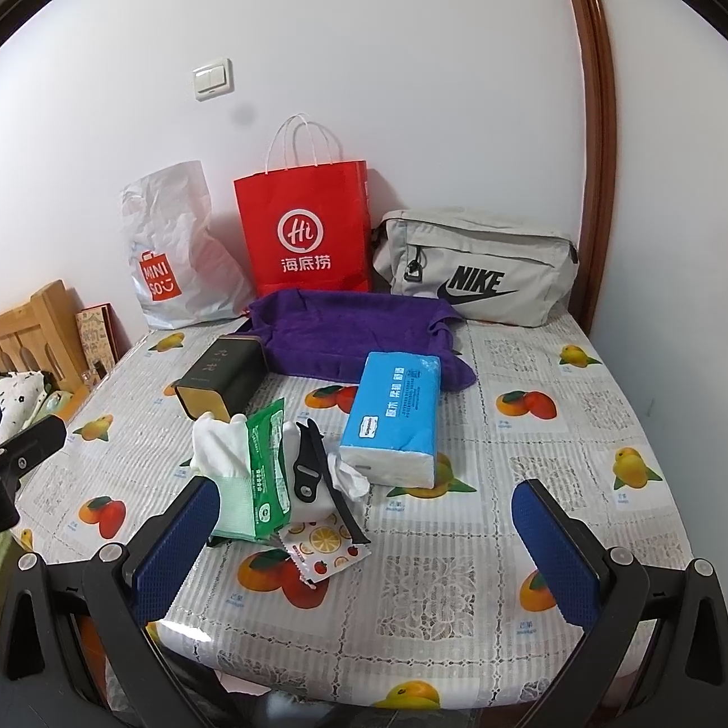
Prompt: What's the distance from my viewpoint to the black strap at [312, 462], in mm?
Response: 310 mm

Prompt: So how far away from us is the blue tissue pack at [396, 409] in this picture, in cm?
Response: 34 cm

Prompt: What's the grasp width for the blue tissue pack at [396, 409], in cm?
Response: 9 cm

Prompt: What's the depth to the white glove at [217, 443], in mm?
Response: 318 mm

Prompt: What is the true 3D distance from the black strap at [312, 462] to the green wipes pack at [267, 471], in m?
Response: 0.04 m

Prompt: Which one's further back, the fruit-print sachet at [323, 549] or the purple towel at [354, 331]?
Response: the purple towel

